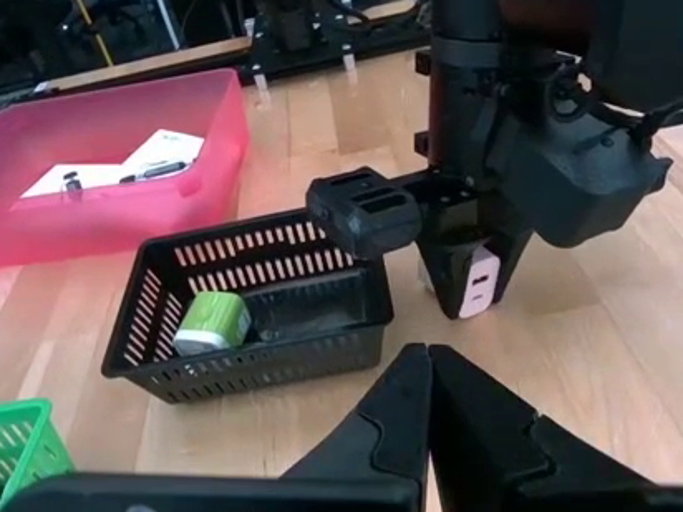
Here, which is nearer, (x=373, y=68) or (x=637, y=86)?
(x=637, y=86)

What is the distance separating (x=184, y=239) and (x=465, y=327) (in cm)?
18.9

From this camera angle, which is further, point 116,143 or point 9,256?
point 116,143

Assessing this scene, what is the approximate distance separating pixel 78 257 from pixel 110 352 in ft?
0.652

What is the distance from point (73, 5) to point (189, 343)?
2679 mm

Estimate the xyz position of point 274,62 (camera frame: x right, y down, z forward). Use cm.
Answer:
(-7.9, -22.9, 64.7)

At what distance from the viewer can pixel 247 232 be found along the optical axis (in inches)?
14.02

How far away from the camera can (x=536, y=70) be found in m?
0.219

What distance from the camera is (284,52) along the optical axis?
25.76 inches

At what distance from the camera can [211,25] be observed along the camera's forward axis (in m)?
0.957

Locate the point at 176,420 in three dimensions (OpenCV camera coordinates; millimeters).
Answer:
(-96, 96, 312)

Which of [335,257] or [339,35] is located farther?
[339,35]

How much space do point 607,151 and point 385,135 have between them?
30.8 cm

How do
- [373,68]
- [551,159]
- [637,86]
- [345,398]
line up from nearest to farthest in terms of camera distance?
[637,86], [551,159], [345,398], [373,68]

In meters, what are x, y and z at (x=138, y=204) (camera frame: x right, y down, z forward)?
(-0.153, -0.038, 0.412)

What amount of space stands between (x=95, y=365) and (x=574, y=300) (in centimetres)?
31.1

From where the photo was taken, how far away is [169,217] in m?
0.419

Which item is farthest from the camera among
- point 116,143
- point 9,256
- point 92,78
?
point 92,78

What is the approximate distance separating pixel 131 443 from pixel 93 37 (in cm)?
269.6

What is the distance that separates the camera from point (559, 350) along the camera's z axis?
0.294 metres

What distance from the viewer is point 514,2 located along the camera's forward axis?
0.191 m

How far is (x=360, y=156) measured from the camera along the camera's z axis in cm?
49.0

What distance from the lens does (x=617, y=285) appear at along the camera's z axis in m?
0.320
